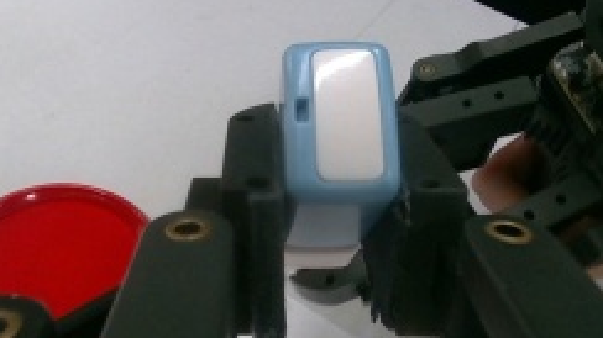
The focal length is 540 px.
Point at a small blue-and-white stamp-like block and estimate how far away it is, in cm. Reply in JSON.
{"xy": [337, 85], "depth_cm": 9.2}
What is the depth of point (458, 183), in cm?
8.5
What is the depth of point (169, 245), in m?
0.07
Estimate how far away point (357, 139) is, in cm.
8.9
